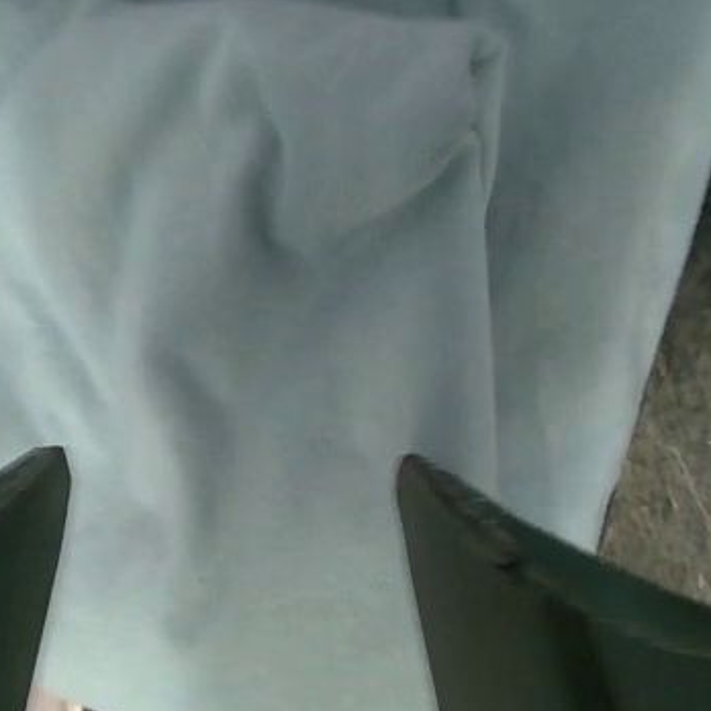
Input: Is the dusty grey-blue t-shirt located at (199,238)'s pixel x-coordinate greater than half the image width?
Output: No
Input: If the image centre were the origin and the x-axis pointed right, would the dusty grey-blue t-shirt located at (199,238)'s x value be positive or negative?
Output: Negative
